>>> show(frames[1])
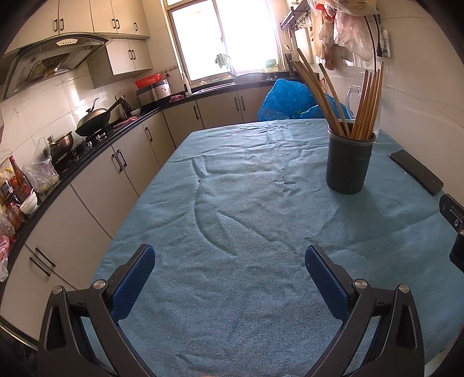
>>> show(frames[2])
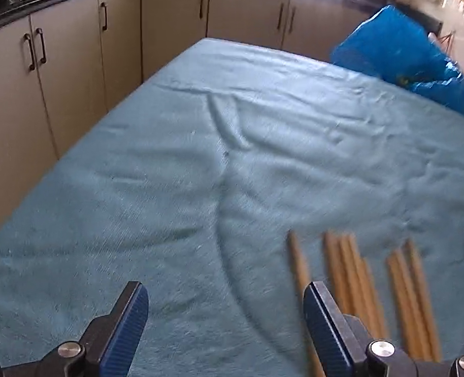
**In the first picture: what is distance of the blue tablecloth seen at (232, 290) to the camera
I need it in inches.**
approximately 7.1in

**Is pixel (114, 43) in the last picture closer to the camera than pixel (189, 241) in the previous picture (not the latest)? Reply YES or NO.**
NO

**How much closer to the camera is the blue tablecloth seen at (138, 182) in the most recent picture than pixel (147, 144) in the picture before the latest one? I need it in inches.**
41.2in

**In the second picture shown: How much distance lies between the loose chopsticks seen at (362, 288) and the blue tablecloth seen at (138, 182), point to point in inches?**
approximately 7.2in

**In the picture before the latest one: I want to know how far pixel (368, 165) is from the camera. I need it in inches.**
approximately 8.8in

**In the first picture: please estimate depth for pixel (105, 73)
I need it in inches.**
approximately 40.5in

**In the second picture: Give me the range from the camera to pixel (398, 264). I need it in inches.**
approximately 8.2in

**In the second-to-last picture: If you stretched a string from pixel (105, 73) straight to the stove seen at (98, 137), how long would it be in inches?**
approximately 30.0in

